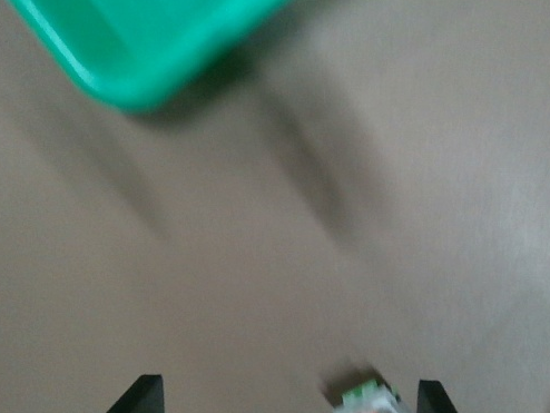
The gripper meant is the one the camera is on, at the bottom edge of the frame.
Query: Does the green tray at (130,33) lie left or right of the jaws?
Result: left
